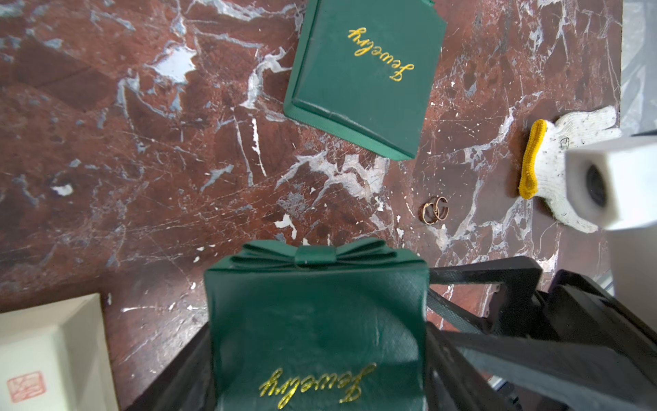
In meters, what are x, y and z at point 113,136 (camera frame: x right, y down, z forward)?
(-0.106, -0.032, 0.114)

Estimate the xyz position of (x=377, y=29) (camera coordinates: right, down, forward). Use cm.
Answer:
(2.8, -9.0, 12.6)

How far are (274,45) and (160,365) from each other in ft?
0.618

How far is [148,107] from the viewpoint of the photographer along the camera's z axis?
0.390ft

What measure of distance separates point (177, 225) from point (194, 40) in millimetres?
95

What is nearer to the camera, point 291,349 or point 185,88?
point 291,349

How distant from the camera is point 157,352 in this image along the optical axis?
5.11 inches

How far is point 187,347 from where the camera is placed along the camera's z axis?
78 millimetres

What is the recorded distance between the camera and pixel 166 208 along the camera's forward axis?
12.6 cm

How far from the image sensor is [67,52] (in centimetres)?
10.5

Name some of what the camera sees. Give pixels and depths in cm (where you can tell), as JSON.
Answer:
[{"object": "marble table", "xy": [142, 177], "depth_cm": 12.0}, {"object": "rings", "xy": [434, 210]}, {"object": "cream box", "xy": [46, 356]}, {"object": "green bow-topped box", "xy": [316, 291], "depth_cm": 8.5}]

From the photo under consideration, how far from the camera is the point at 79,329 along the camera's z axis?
98 millimetres

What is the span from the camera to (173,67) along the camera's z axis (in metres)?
0.121

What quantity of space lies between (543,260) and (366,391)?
1.099ft

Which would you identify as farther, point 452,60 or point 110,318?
point 452,60

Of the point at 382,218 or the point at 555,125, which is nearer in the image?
the point at 382,218

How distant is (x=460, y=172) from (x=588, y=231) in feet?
0.845

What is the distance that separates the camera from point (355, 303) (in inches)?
3.37
